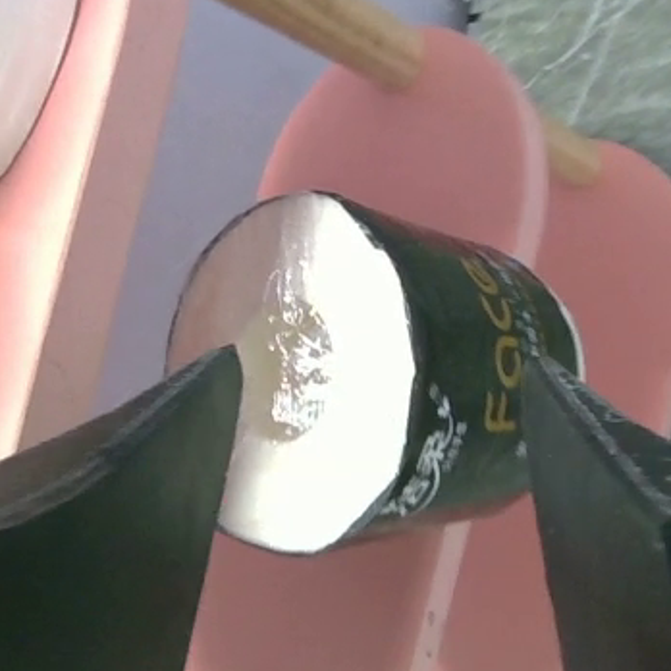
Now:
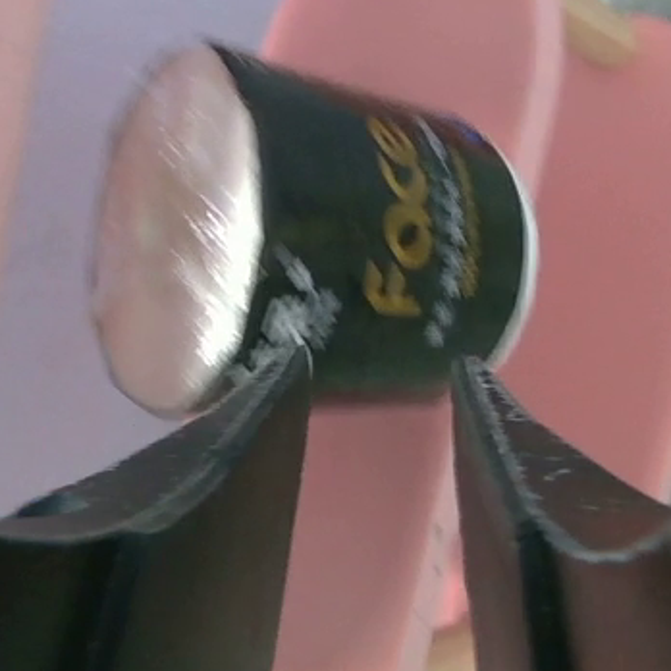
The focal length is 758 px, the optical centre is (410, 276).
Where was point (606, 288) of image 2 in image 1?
hidden
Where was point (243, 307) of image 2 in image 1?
moved
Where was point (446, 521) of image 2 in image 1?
[441, 606]
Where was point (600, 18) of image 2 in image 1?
[570, 144]
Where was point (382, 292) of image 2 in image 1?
moved
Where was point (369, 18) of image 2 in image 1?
[372, 145]
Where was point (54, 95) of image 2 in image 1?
hidden
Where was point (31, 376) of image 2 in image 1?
hidden
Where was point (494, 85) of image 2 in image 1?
[488, 217]
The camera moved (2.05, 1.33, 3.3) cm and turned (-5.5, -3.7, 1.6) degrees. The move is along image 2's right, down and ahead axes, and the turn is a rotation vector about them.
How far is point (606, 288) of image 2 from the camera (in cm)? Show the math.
In image 1: hidden, so can't triangulate
Estimated depth ≈ 41.6 cm
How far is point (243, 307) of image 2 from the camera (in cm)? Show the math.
In image 1: it moved, so can't triangulate
Estimated depth ≈ 16.9 cm
